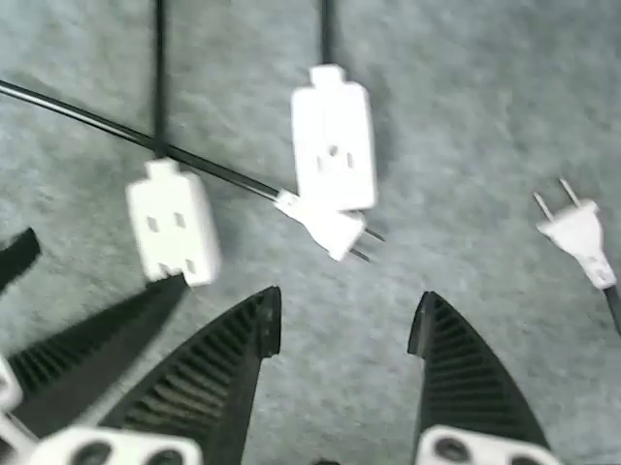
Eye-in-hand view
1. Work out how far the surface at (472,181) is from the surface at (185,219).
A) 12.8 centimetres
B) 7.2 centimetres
A
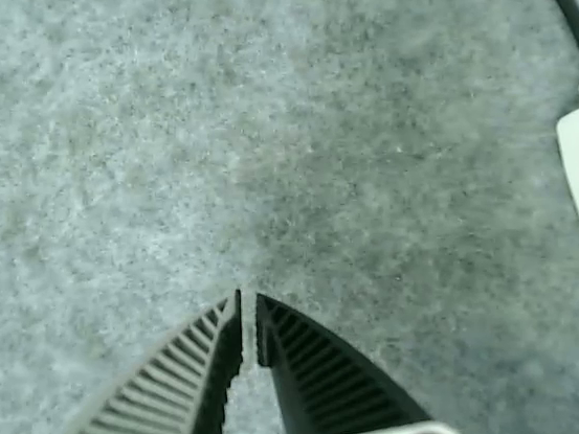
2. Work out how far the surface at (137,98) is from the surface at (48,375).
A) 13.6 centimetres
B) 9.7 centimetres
B
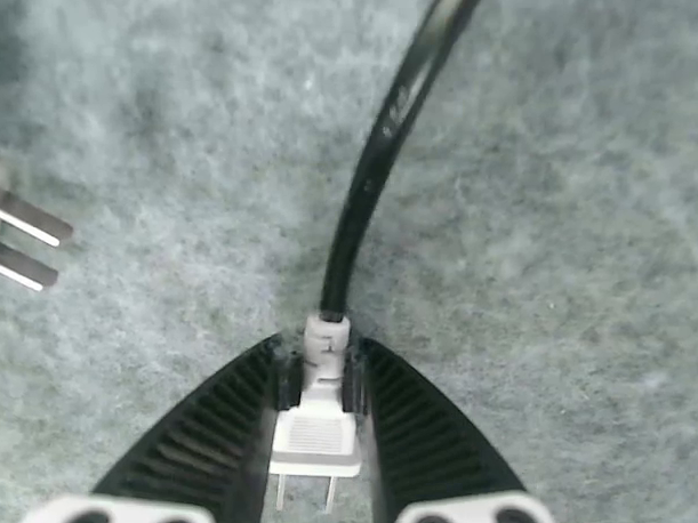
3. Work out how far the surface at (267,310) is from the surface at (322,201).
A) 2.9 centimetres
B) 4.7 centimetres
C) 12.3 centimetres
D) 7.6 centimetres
A
